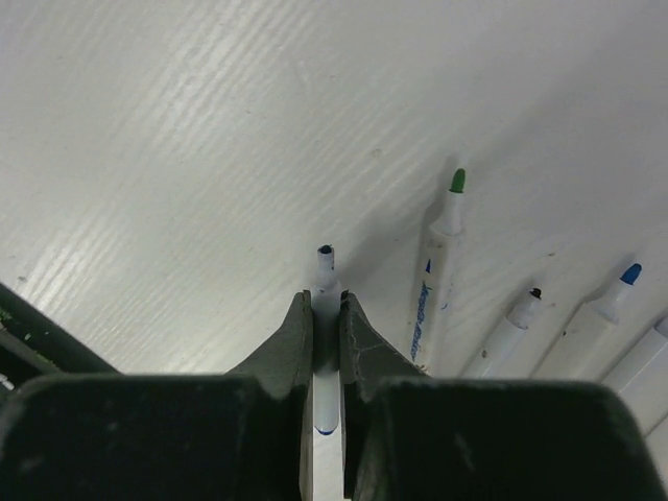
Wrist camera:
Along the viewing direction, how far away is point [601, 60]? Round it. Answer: around 0.11 m
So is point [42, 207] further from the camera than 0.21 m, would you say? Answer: no
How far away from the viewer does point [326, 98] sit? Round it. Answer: around 0.13 m
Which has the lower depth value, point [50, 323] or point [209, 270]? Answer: point [209, 270]
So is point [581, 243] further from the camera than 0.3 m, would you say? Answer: no
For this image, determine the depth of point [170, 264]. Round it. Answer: around 0.16 m
